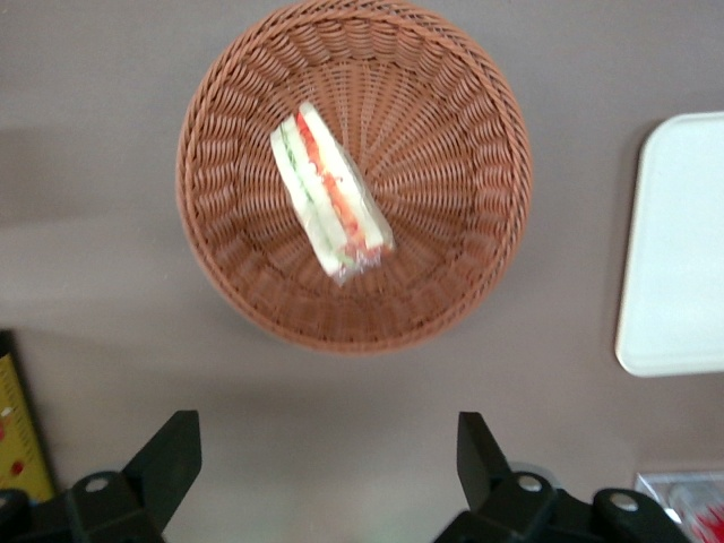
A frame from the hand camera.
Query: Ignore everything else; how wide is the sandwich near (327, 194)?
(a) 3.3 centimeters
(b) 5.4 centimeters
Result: (b) 5.4 centimeters
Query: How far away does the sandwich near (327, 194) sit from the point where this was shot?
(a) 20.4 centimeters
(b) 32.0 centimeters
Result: (b) 32.0 centimeters
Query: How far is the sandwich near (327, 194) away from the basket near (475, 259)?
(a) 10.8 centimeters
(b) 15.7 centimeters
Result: (b) 15.7 centimeters
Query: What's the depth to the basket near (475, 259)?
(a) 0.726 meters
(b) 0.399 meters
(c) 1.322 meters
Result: (b) 0.399 meters
